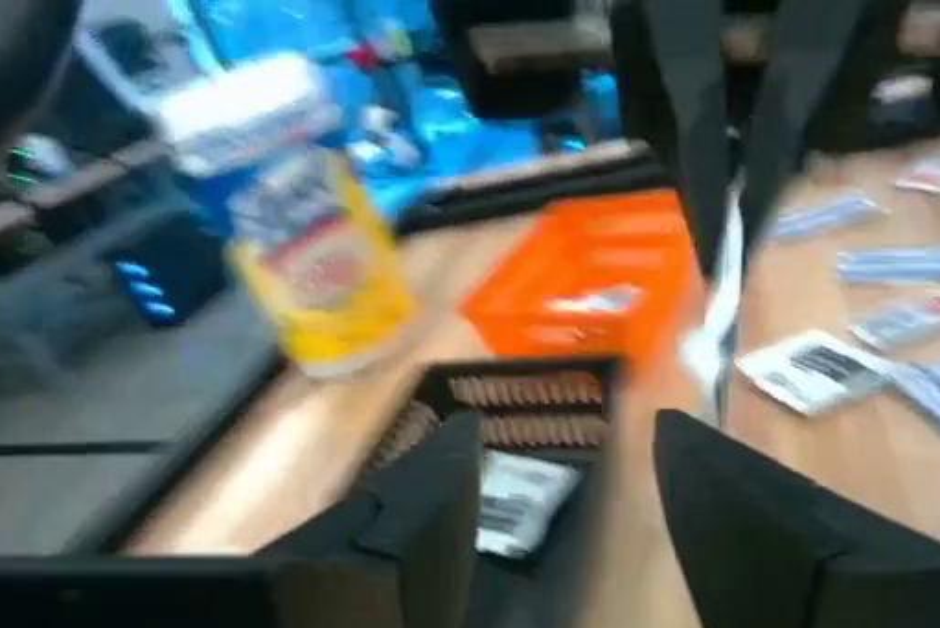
<question>How much space is there between your fingertips and the black basket at x=543, y=398? Use a full sentence.</question>
<answer>The distance from the fingertips to the black basket at x=543, y=398 is 0.190 metres.</answer>
